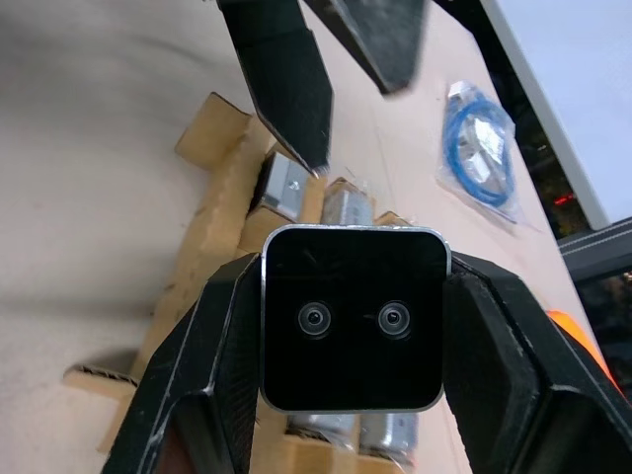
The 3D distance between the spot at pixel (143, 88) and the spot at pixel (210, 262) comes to 132 millimeters.
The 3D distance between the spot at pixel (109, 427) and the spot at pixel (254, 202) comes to 118 millimeters.
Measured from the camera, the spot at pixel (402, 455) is 193 millimeters away.
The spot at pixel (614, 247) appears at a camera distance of 654 millimeters.
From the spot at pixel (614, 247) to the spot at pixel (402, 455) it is 664 millimeters.
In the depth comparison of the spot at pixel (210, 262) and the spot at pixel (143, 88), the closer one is the spot at pixel (210, 262).
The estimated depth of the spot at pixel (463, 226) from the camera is 429 millimeters.
